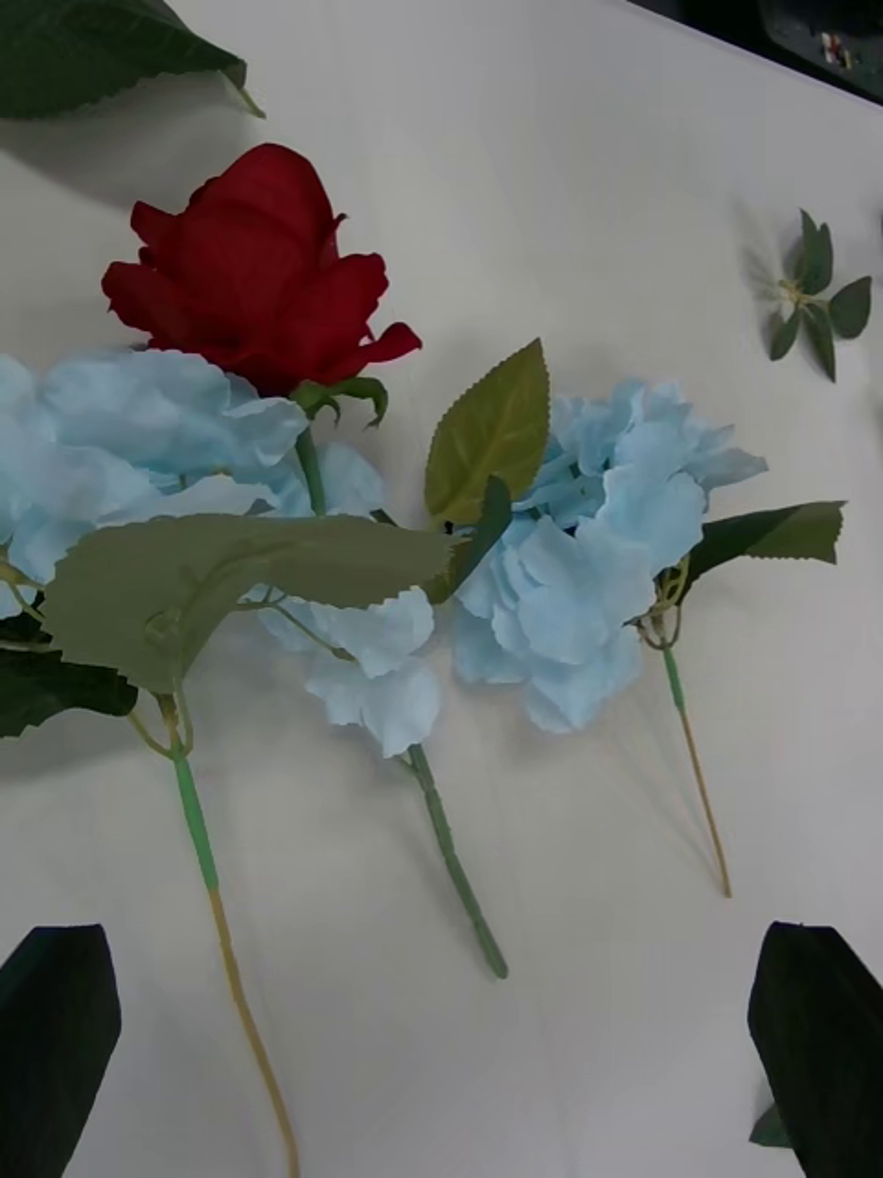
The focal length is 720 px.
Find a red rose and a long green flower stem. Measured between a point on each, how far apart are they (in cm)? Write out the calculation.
Red rose: pixel (258, 271), depth ≈ 20.2 cm
Long green flower stem: pixel (194, 816), depth ≈ 21.7 cm
Offset in the image plane ≈ 16.0 cm
Depth offset = 21.7 − 20.2 = 1.5 cm
Distance = √(offset in the image plane² + depth offset²) = √(16.0² + 1.5²) = 16.1 cm
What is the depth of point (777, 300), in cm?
48.4
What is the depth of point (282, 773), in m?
0.264
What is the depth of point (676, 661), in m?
0.391
